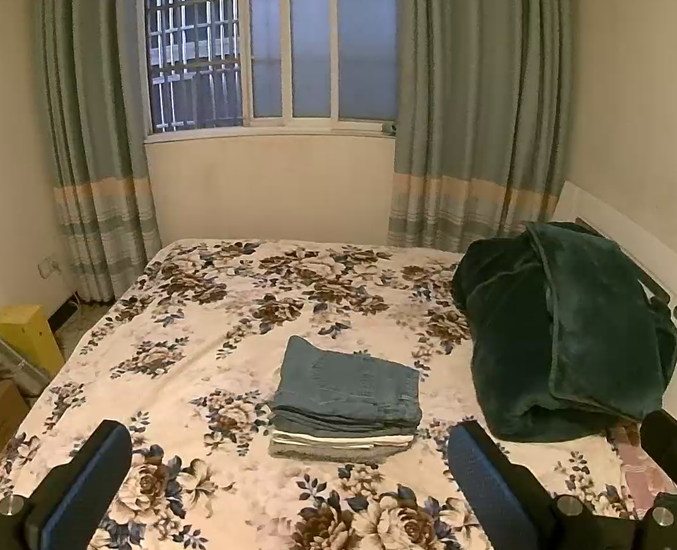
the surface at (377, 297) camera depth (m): 1.35
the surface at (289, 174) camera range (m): 1.81
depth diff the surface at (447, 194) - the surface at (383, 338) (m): 0.61
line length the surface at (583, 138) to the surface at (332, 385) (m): 1.62
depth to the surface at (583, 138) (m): 1.45
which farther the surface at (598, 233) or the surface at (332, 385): surface at (598, 233)
